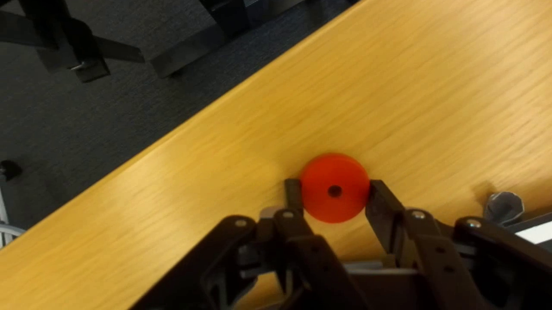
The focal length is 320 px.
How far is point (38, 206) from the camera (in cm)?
107.5
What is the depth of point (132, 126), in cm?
101.8
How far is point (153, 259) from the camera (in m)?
0.182
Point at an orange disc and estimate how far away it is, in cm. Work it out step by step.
Pixel: (334, 175)
Edges: (335, 153), (335, 222)
Apparent size = 222 − 153 = 69 px
True size ≈ 3.6 cm
Depth = focal length × true size ÷ apparent size = 320 × 3.6 ÷ 69 = 16.7 cm
